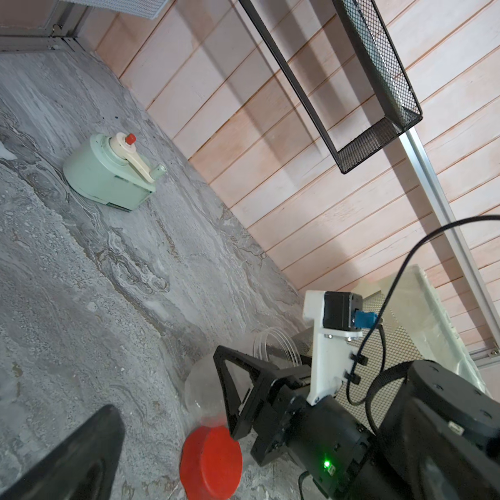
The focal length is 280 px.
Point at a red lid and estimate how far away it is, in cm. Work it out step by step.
Position in the image: (211, 461)
Edge pixels: (180, 462), (242, 462)
Size in pixels = 242 - 180 = 62 px
Physical size ≈ 6.9 cm
Depth = focal length · physical size / size in pixels = 280 · 6.9 / 62 = 31.2 cm
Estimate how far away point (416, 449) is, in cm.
8.3
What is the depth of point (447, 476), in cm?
7.0
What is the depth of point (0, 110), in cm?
30.9
